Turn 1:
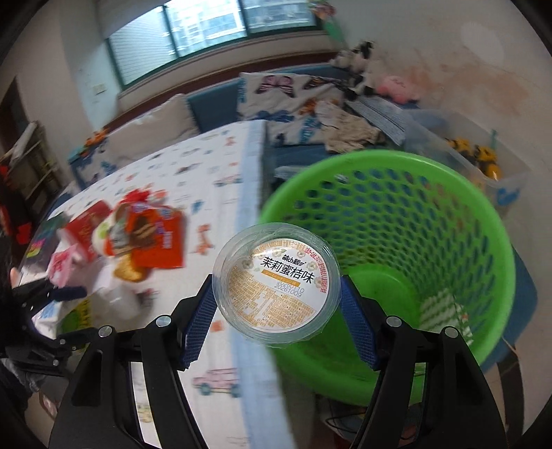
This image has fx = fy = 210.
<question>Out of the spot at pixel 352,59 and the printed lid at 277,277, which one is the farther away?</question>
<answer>the spot at pixel 352,59</answer>
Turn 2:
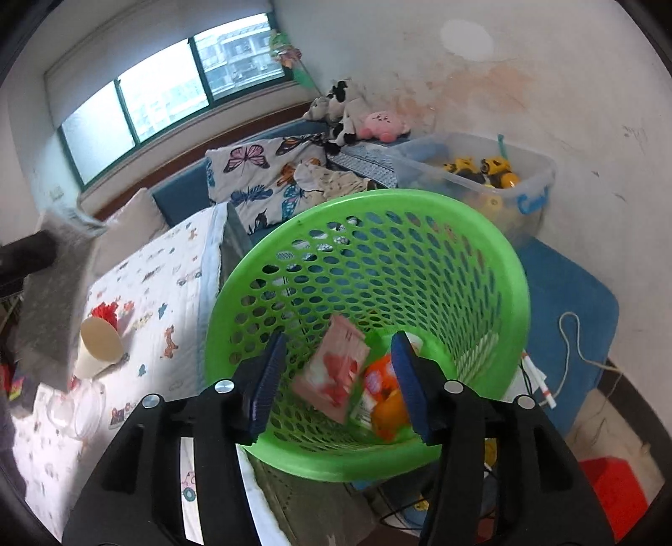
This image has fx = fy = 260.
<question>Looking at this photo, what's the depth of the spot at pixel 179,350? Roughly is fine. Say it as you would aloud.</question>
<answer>two hundred thirty-two millimetres</answer>
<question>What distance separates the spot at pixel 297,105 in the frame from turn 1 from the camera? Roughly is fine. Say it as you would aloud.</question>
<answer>one thousand three millimetres</answer>
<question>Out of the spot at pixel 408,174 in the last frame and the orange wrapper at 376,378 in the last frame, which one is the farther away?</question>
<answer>the spot at pixel 408,174 in the last frame</answer>
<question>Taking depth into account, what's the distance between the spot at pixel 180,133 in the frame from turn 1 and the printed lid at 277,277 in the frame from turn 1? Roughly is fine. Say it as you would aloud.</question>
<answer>one thousand two hundred twenty-two millimetres</answer>
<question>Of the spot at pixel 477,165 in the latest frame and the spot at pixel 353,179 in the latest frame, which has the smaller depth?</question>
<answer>the spot at pixel 477,165 in the latest frame</answer>
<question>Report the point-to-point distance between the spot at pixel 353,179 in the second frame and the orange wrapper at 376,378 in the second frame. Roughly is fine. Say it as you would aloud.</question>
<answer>eight hundred eighty-six millimetres</answer>
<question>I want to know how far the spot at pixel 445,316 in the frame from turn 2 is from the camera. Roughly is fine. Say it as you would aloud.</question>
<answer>three hundred eleven millimetres</answer>
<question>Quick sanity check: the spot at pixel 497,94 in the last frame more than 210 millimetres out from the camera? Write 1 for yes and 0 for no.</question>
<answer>1</answer>
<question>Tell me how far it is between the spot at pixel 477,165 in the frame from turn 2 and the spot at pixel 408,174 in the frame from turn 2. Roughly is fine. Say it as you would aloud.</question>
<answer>two hundred five millimetres</answer>
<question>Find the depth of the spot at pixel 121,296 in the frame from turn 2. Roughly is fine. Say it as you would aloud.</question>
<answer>three hundred sixty-six millimetres</answer>
